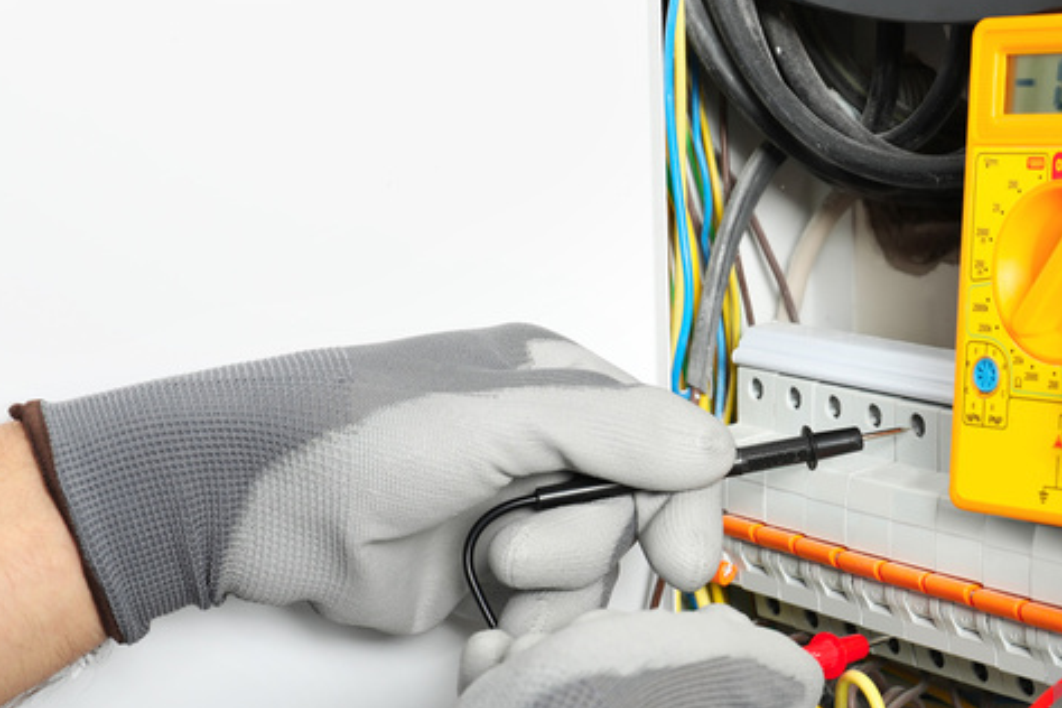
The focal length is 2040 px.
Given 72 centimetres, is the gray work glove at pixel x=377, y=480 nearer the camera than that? Yes.
